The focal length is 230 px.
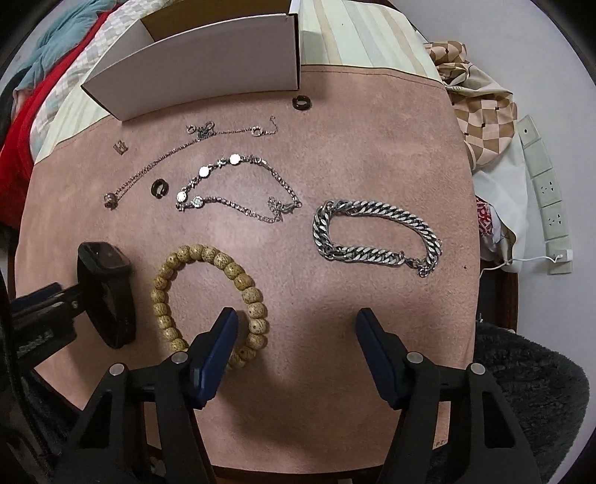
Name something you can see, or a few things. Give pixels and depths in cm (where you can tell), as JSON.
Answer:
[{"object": "worktop", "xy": [373, 149], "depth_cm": 13.6}, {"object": "bead bracelet", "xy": [209, 294]}]

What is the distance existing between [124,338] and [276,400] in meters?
0.11

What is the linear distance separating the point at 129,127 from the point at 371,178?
217 mm

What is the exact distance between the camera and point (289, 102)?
14.3cm

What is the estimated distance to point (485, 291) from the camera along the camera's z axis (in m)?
0.50

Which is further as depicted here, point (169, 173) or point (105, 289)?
point (169, 173)

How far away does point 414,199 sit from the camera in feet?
0.43

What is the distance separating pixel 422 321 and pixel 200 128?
0.20 metres

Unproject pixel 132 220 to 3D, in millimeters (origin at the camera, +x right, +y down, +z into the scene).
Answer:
(-121, -24, 137)

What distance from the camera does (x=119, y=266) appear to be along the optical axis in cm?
11.6

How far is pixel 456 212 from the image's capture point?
0.424 ft

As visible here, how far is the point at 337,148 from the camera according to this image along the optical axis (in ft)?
0.45

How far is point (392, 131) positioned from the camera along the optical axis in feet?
0.45

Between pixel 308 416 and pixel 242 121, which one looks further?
pixel 242 121

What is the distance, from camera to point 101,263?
10.4 cm

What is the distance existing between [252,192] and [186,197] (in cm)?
4.6

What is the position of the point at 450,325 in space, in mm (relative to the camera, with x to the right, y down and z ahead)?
(101, 48, 120)
